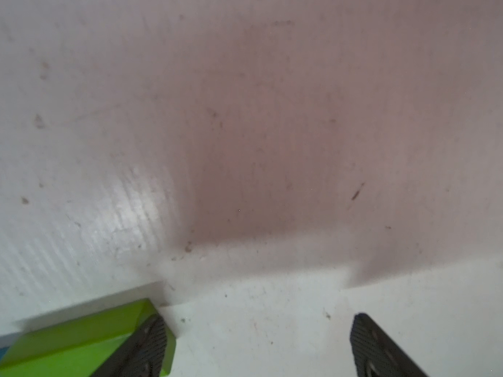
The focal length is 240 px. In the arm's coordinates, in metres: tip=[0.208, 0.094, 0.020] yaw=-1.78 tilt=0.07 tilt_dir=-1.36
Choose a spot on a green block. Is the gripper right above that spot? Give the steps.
Green block: at (75, 347)
Spot straight below the gripper: (262, 297)
Error right in the image ≈ -0.073 m
Error up in the image ≈ -0.006 m
Image right, in the arm's axes = (cos(yaw), sin(yaw)) = (cos(-1.78), sin(-1.78)) = (-0.208, -0.978)
Image up, in the arm's axes = (-sin(yaw), cos(yaw)) = (0.978, -0.208)
Move = error right × image right + error up × image up = -0.073 × (-0.208, -0.978) + (-0.006) × (0.978, -0.208) = (0.009, 0.073) m
Goal = tip + move = (0.208, 0.094) + (0.009, 0.073) = (0.217, 0.167) m
Length of the move = √(0.009² + 0.073²) = 0.074 m
Lined up (within 0.02 m)? 0.074 ≥ 0.02, so no
